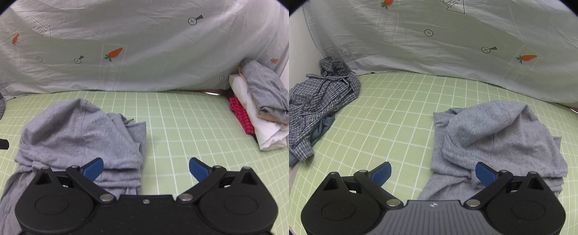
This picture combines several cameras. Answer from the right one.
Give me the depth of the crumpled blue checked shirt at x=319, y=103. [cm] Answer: approximately 33.5 cm
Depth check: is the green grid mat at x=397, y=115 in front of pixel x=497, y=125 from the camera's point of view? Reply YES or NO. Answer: NO
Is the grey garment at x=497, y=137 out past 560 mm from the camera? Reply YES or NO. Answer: NO
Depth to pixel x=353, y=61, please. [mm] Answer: approximately 485 mm
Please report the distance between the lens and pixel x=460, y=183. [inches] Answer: approximately 9.4 in
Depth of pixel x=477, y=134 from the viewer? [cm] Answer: approximately 23.1 cm
